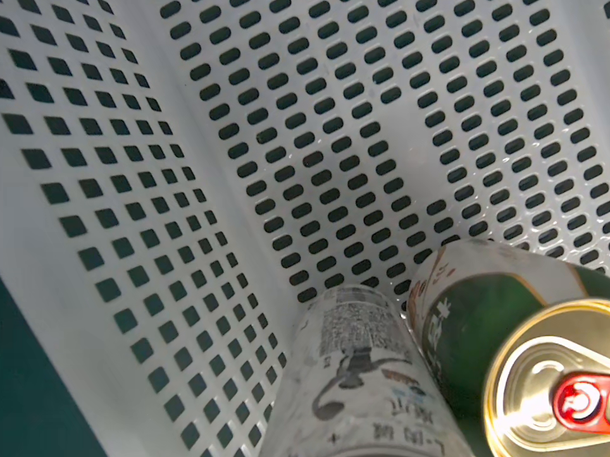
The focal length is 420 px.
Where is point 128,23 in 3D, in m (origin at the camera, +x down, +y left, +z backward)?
(-0.082, 0.074, -0.206)

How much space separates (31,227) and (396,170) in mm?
148

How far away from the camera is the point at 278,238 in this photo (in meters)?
0.220

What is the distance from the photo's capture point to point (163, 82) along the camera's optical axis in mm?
212

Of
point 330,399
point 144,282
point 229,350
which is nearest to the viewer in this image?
point 330,399

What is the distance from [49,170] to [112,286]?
0.036m

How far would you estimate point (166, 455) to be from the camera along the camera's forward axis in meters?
0.129

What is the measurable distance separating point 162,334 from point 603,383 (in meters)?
0.136

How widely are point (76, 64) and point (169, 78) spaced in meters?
0.050

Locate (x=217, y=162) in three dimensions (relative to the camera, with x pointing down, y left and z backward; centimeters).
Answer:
(-2.9, 4.1, -21.9)

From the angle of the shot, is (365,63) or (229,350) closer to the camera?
(229,350)

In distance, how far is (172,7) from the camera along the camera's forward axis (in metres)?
0.217

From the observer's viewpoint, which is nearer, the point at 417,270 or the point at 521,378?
the point at 521,378

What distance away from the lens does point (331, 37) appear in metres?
0.210

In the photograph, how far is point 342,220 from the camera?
215 millimetres

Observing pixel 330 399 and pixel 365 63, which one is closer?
pixel 330 399

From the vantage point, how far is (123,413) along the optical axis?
12.5 cm

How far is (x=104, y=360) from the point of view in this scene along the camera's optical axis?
0.419 feet

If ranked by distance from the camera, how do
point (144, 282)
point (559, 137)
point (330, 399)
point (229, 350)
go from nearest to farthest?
point (330, 399)
point (144, 282)
point (229, 350)
point (559, 137)

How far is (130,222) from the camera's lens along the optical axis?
0.524 feet

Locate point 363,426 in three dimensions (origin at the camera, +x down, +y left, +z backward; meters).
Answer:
(0.037, -0.012, -0.081)

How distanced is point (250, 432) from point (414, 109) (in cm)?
15.5

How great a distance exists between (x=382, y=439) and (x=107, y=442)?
0.278 feet
